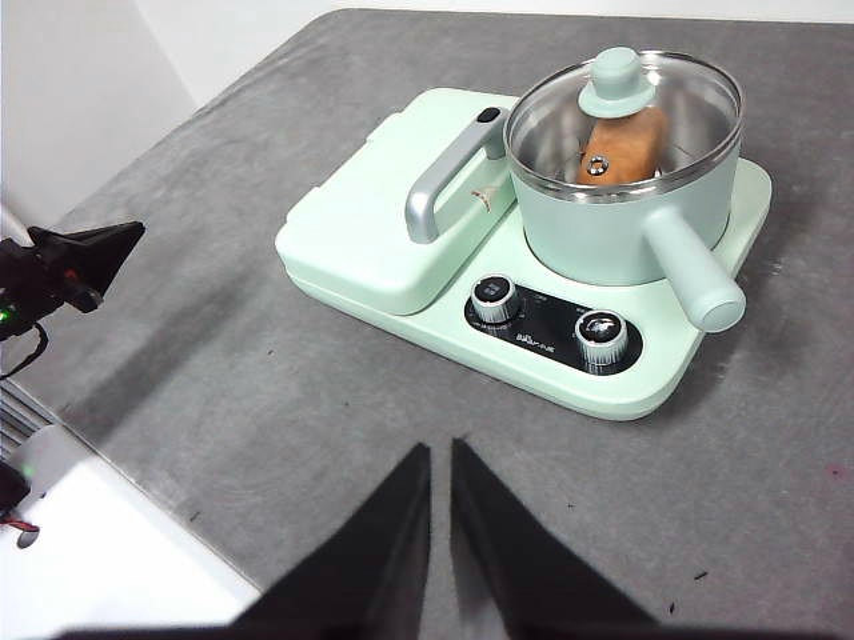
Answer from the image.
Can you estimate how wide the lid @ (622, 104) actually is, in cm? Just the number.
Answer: 9.9
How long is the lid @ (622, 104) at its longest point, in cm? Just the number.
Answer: 15.2
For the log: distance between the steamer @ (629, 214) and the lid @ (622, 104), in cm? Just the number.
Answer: 7.1
